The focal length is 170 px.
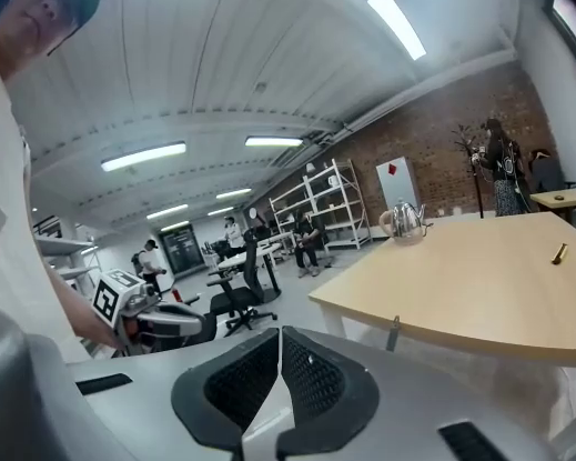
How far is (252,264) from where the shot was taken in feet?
5.467

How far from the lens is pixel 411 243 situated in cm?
75.7

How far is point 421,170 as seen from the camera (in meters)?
2.524

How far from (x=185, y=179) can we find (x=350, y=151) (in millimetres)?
3765

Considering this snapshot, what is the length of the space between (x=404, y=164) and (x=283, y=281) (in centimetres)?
283.5

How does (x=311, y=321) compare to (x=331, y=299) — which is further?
(x=311, y=321)

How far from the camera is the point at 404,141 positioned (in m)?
2.585

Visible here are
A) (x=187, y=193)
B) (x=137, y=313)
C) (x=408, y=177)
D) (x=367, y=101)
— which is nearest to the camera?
(x=137, y=313)

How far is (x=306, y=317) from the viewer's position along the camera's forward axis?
1664 millimetres

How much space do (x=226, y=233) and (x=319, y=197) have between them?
2.554 meters

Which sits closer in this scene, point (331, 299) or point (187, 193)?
point (331, 299)

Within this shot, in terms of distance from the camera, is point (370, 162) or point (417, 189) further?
point (370, 162)

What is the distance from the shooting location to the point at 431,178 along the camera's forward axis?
7.936ft

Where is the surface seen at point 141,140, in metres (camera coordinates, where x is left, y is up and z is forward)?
(2.065, 1.344, 1.813)

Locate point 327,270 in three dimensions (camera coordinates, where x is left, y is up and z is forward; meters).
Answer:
(-0.702, -0.691, 2.845)

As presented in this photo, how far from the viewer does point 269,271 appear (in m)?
2.570

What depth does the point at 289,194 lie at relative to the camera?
4910 mm

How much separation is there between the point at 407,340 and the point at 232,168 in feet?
14.686

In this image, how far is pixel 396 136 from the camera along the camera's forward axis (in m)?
2.659

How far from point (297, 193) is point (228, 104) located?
9.995 ft

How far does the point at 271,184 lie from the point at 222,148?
8.980 ft

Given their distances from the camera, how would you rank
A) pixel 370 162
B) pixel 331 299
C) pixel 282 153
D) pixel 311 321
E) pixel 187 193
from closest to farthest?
pixel 331 299, pixel 311 321, pixel 370 162, pixel 282 153, pixel 187 193

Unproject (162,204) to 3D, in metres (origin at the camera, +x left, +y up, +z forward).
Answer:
(3.856, 0.863, 4.475)
